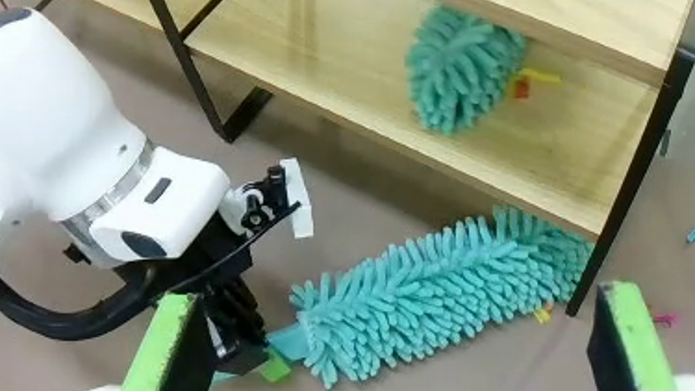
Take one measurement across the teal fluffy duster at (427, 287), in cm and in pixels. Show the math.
Real size ≈ 8.6 cm
Edge pixels: (409, 242), (451, 343)
Size in the image = √((451 − 409)² + (343 − 242)²) = 109 px
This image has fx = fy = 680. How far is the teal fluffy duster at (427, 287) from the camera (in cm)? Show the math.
Depth = focal length × real size ÷ size in the image = 680 × 8.6 ÷ 109 = 53.7 cm
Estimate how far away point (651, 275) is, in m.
0.55
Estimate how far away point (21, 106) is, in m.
0.31
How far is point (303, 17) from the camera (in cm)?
56.1
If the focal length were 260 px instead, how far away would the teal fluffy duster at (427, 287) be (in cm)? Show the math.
Depth = focal length × real size ÷ size in the image = 260 × 8.6 ÷ 109 = 20.5 cm
